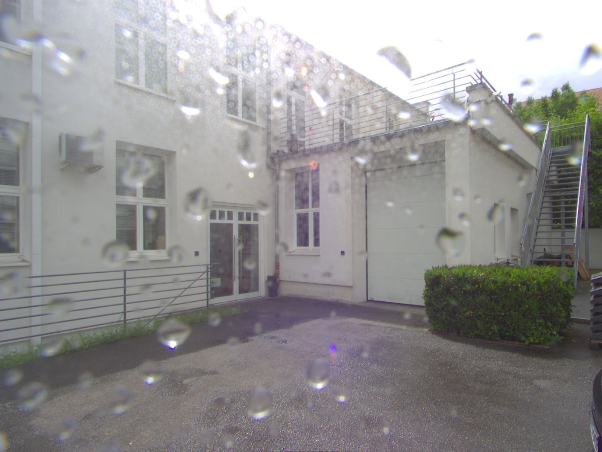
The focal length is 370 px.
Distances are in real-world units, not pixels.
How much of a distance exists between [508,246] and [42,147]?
1078 cm

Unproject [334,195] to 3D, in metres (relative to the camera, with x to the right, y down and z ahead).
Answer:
(0.90, -0.78, 9.81)

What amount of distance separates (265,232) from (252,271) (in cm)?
143

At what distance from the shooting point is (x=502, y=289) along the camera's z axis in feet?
17.2

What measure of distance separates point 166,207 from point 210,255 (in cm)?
157

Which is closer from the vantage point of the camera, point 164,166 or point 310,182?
point 164,166

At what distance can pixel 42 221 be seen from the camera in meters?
6.89

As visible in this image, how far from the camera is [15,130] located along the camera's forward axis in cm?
726

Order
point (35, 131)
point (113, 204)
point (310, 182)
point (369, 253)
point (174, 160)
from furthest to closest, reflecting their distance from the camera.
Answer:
point (310, 182)
point (369, 253)
point (174, 160)
point (113, 204)
point (35, 131)

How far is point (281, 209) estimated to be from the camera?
1117 cm

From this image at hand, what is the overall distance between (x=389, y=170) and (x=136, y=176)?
669cm

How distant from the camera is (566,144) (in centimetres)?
1585

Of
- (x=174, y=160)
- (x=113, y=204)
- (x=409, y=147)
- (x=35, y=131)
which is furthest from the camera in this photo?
(x=174, y=160)

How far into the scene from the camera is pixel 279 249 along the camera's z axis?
11134 millimetres

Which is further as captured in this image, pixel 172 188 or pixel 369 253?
pixel 369 253

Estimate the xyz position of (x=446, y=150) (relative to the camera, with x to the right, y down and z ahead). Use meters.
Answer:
(3.13, -1.55, 7.82)

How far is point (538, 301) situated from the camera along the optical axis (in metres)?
4.97

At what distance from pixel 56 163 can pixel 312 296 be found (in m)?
6.52

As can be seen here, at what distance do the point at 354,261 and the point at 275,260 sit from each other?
2.84 meters

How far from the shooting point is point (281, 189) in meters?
11.2

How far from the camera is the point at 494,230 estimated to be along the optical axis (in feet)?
28.8

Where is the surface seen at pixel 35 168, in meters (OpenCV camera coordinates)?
(-4.72, -0.98, 6.85)

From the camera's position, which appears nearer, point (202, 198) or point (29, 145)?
point (29, 145)
